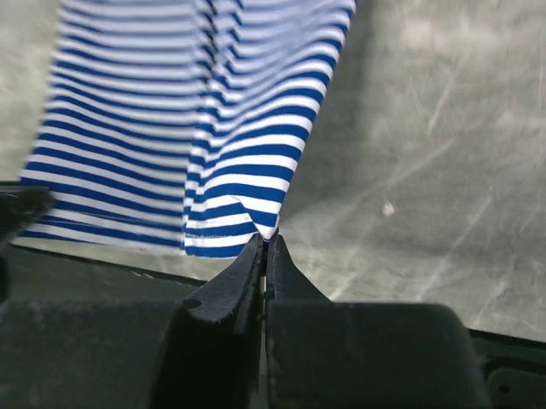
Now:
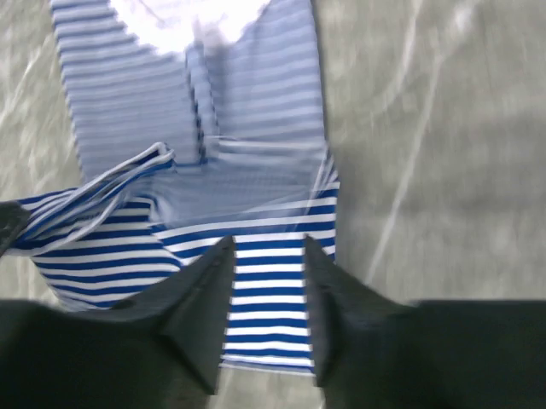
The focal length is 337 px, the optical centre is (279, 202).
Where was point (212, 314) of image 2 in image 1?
on the gripper
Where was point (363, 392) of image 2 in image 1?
on the gripper
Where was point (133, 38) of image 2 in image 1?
out of view
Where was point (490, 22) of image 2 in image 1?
out of view
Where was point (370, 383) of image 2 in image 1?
on the gripper
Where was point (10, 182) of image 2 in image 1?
out of view
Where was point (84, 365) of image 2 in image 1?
on the gripper
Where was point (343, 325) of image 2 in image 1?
on the gripper
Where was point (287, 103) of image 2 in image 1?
out of view
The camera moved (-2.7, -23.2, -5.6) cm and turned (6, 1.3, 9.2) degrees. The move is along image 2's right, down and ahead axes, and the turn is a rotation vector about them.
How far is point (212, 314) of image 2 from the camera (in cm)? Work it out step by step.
Same point in image 1: it moves with the camera, so can't triangulate
Estimated depth ≈ 10.2 cm
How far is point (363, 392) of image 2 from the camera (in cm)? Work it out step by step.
Same point in image 1: it moves with the camera, so can't triangulate
Estimated depth ≈ 5.6 cm
